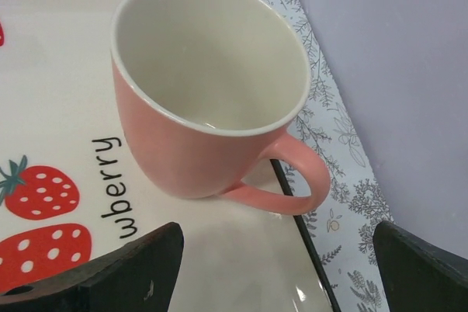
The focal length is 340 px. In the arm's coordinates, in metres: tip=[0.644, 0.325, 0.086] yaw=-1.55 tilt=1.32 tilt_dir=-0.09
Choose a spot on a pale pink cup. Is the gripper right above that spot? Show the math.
Pale pink cup: pixel (211, 59)
Where the gripper would land: (235, 261)
Offset right in the image ≈ -0.036 m
Offset up in the image ≈ 0.085 m
Image right, in the arm's axes = (cos(yaw), sin(yaw)) = (cos(-1.55), sin(-1.55)) = (0.021, -1.000)
Image up, in the arm's axes = (-sin(yaw), cos(yaw)) = (1.000, 0.021)
Move = offset right * image right + offset up * image up = -0.036 * (0.021, -1.000) + 0.085 * (1.000, 0.021) = (0.084, 0.038) m
Target = tip + move = (0.644, 0.325) + (0.084, 0.038) = (0.728, 0.363) m
Distance to move = sqrt(0.084^2 + 0.038^2) = 0.092 m
Lined up (within 0.02 m)? 0.092 >= 0.02, so no
